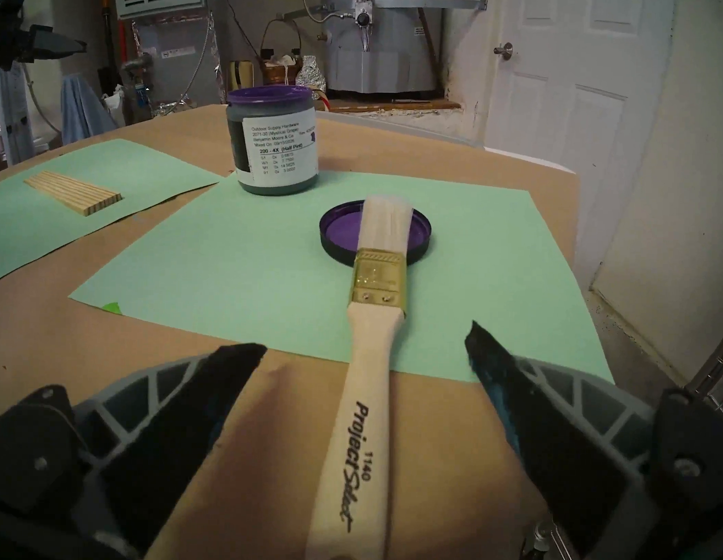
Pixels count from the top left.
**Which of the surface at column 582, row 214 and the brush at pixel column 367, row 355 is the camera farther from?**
the surface at column 582, row 214

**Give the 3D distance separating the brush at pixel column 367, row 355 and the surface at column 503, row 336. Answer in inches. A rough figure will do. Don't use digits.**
three inches

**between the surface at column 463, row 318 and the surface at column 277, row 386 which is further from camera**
the surface at column 463, row 318

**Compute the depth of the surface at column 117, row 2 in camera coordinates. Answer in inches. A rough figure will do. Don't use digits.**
thirty-eight inches

